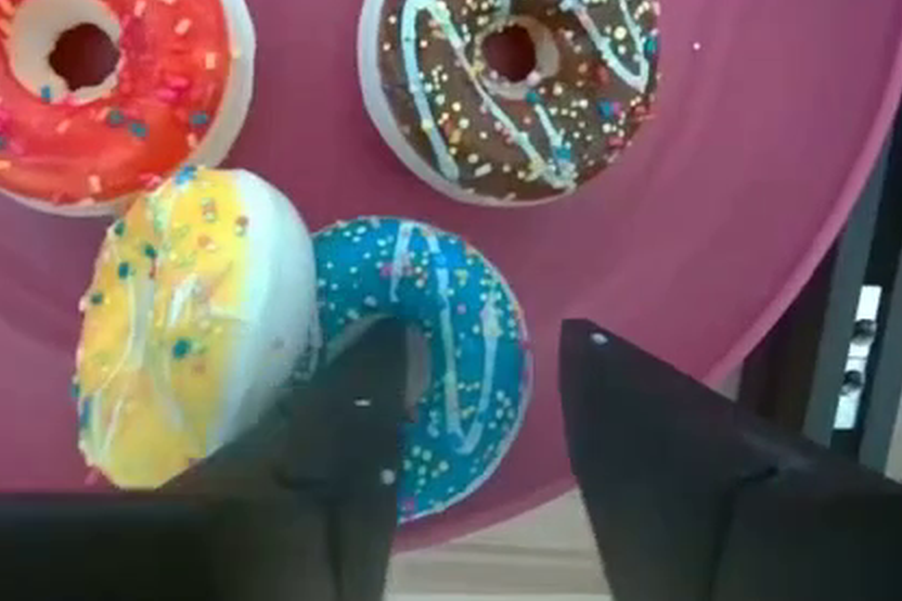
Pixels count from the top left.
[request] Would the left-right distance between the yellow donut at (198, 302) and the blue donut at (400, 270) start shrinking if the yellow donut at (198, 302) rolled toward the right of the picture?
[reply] yes
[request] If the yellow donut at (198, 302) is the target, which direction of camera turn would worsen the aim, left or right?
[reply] right
